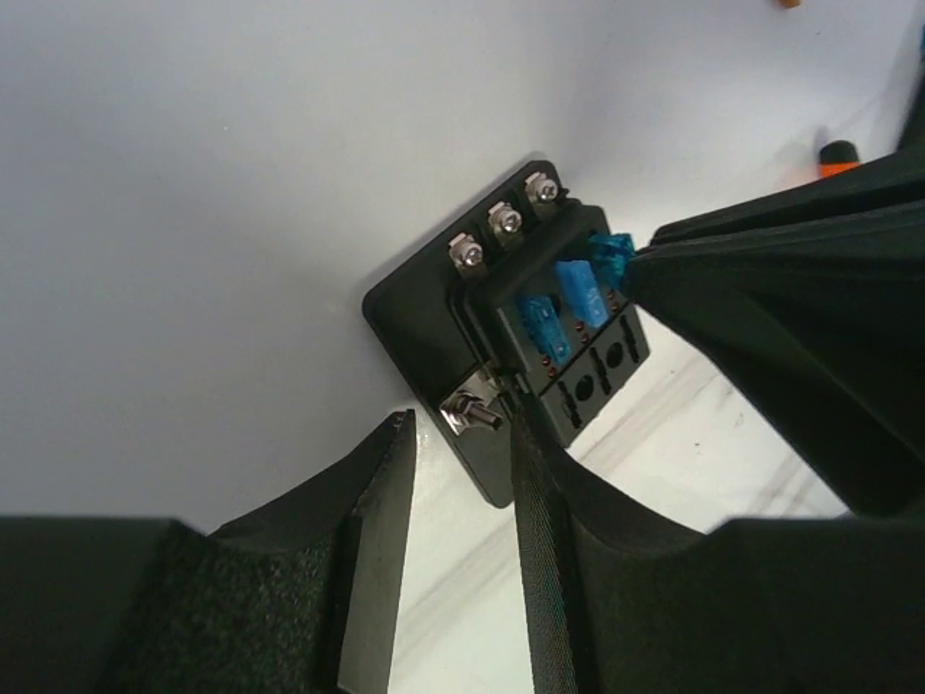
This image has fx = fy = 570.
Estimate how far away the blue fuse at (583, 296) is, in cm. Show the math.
Actual span: about 1.9 cm
Edges: (571, 260), (593, 327)
Span in the image = sqrt((593 - 571)^2 + (327 - 260)^2) = 71 px
Depth = focal length * actual span / span in the image = 570 * 1.9 / 71 = 15.3 cm
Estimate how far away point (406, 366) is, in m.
0.15
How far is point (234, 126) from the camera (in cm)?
11.3
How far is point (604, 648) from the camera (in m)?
0.06
